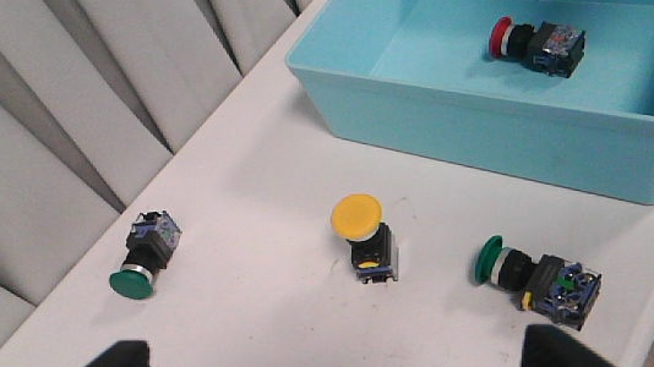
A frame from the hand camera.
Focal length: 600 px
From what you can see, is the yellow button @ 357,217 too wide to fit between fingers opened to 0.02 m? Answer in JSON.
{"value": true}
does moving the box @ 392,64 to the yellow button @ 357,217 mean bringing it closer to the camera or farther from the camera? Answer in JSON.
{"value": "closer"}
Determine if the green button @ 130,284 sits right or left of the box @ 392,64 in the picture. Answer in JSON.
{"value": "left"}
